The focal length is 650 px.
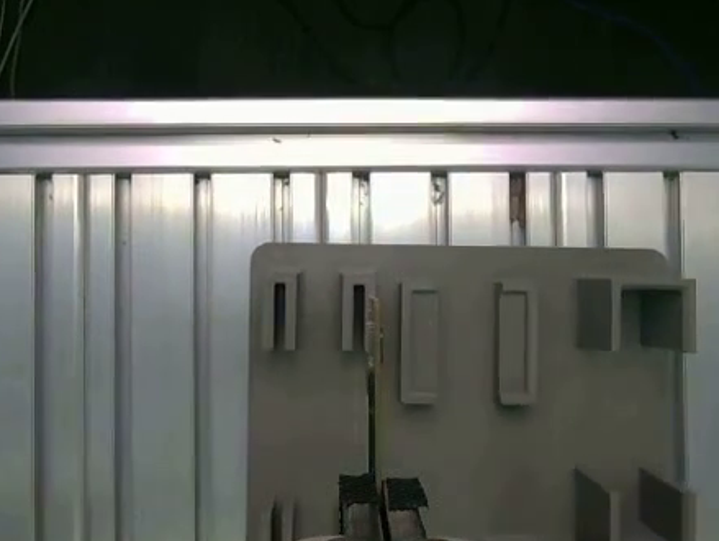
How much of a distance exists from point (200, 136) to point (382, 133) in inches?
3.62

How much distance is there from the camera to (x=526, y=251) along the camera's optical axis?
1.059 ft

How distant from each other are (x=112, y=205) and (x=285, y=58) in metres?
0.892

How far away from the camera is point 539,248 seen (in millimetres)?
323

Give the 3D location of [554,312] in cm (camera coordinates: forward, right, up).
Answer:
(32.3, 9.6, -2.0)

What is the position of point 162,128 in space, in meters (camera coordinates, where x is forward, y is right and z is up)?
(0.322, -0.099, 0.071)

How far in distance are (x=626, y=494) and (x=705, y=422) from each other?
56mm

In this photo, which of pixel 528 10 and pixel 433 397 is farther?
pixel 528 10

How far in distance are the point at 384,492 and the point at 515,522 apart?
0.649 feet

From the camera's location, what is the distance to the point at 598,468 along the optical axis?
32.4 centimetres

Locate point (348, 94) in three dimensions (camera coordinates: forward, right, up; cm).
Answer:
(115.0, -2.1, 31.4)

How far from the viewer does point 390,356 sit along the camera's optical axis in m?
0.313

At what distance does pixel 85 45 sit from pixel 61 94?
3.88 inches

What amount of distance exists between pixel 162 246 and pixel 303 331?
8.3cm

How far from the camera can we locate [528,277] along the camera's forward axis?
1.057 ft

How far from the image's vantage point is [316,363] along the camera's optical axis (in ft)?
1.041

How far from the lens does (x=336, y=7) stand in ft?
3.771

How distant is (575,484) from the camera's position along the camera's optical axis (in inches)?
12.71

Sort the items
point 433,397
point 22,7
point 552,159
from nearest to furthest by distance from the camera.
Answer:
point 433,397 → point 552,159 → point 22,7

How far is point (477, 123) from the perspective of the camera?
330mm

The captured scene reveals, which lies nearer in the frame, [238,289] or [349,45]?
[238,289]

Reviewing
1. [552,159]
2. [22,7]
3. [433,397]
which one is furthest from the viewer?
[22,7]

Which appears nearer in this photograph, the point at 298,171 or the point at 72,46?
the point at 298,171
